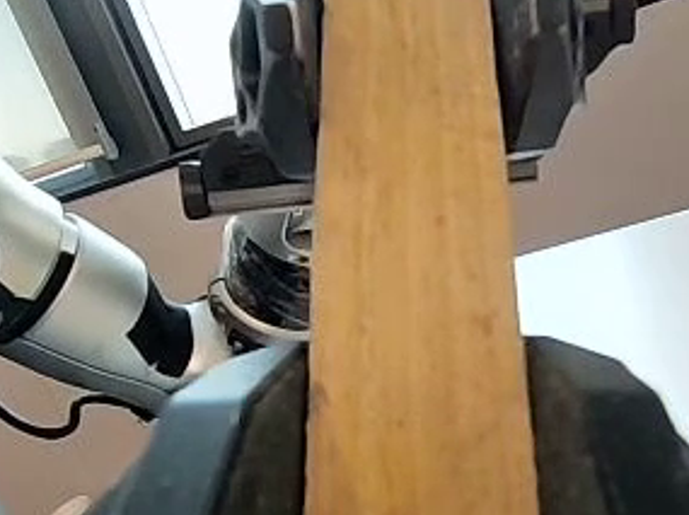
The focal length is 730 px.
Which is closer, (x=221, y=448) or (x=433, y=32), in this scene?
(x=221, y=448)

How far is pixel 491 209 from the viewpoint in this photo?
10.4cm

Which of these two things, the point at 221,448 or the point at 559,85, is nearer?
the point at 221,448

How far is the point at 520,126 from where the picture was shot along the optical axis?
13.0cm

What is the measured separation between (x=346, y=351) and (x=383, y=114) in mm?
43

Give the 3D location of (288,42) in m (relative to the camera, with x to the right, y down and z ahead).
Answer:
(-0.009, -0.036, 0.129)

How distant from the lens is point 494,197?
0.346 feet

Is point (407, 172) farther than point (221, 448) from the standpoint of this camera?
Yes

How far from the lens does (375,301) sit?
9.9 cm

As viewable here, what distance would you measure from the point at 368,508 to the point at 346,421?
0.44 inches

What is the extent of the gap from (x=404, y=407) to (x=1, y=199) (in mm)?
324

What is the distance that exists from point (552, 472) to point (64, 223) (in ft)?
1.165

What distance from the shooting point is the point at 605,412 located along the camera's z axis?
72mm

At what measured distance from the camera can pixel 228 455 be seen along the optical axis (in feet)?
0.231

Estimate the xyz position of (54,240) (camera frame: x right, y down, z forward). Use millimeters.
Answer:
(-138, -7, 382)

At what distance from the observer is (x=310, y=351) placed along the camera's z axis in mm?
97

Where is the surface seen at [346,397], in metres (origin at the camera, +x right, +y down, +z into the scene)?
(0.000, 0.017, 0.091)

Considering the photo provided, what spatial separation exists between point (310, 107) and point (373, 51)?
0.014 m

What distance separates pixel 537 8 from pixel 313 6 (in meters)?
0.039

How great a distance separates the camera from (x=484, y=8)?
5.02 inches

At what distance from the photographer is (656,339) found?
528 mm
